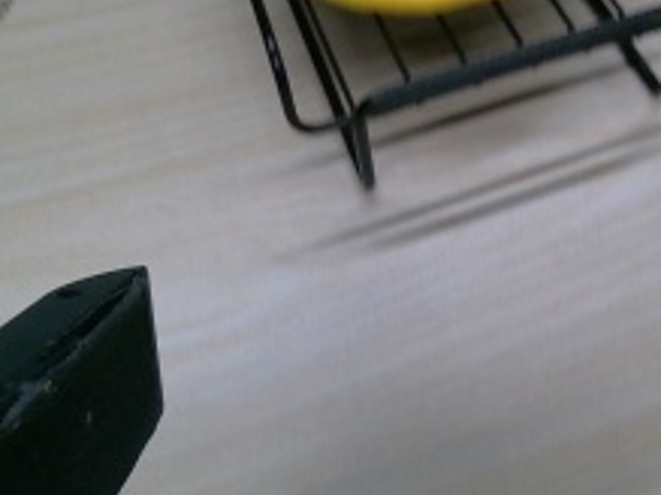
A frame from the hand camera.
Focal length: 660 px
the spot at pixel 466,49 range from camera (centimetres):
23.3
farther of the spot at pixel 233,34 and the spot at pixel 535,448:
spot at pixel 233,34
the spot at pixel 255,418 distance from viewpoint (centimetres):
18.4
